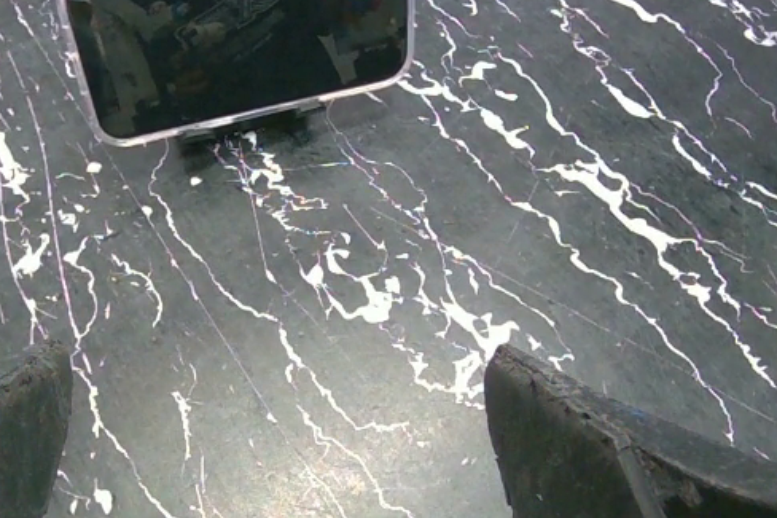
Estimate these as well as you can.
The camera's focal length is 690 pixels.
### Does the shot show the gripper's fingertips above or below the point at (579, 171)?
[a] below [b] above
[a]

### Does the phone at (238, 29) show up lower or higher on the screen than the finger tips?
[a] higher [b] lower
[a]

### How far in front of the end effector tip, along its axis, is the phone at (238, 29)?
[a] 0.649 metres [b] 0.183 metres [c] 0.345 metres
[b]

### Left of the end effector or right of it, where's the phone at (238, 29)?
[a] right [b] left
[b]

